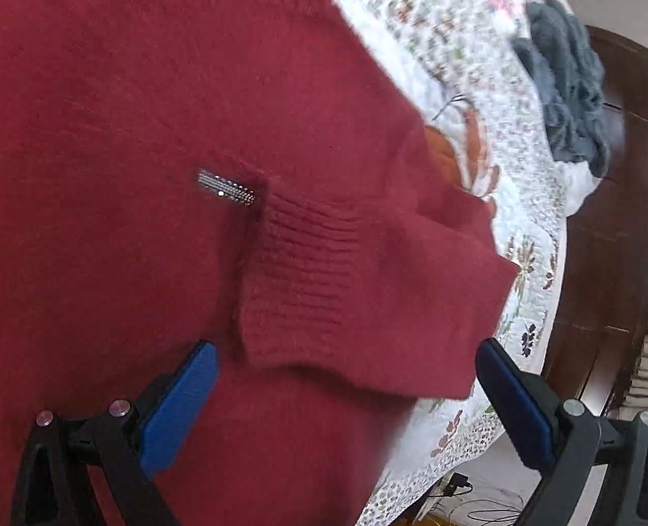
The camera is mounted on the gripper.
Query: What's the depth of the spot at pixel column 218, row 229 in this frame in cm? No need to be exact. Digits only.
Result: 11
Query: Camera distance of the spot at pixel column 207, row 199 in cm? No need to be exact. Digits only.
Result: 10
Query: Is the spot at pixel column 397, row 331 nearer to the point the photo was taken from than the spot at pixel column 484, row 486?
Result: Yep
